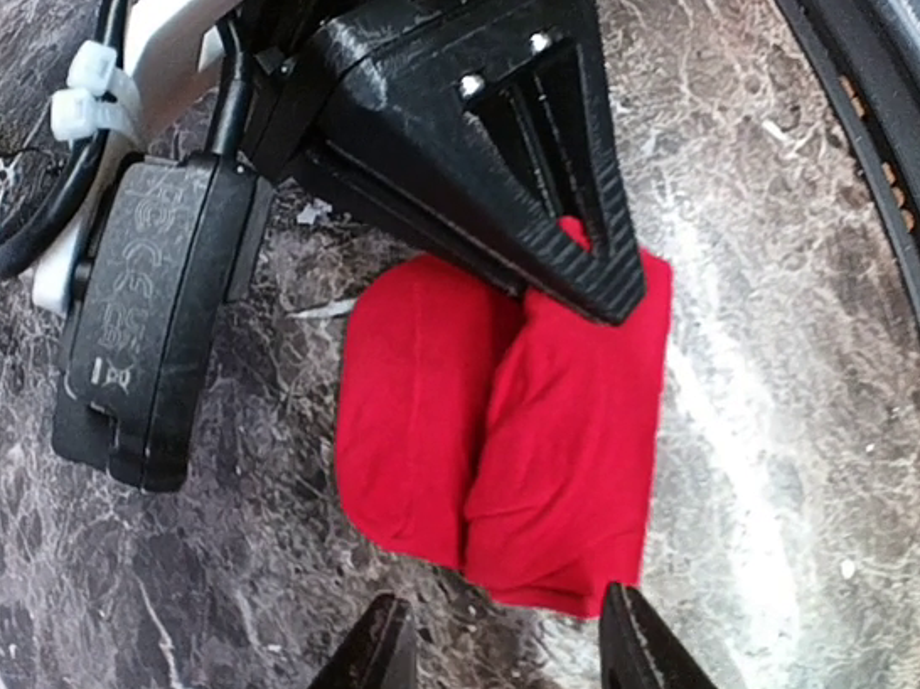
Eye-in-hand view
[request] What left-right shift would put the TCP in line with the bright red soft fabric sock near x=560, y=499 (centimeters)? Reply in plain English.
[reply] In the left-right direction, the bright red soft fabric sock near x=560, y=499 is displaced from the claw by 1.1 centimeters to the right.
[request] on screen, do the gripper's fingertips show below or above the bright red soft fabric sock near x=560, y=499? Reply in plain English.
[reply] In the shot, the gripper's fingertips are below the bright red soft fabric sock near x=560, y=499.
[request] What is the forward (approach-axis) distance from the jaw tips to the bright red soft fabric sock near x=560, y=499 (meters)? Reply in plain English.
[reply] The axial distance from the jaws to the bright red soft fabric sock near x=560, y=499 is 0.025 meters.
